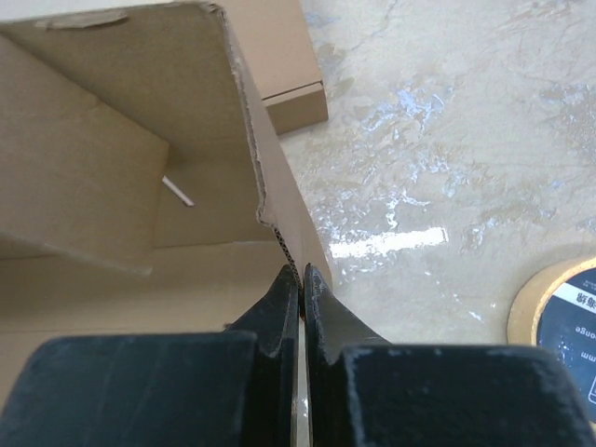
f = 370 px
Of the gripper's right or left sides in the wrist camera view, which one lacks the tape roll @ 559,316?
left
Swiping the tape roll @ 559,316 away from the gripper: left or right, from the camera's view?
right
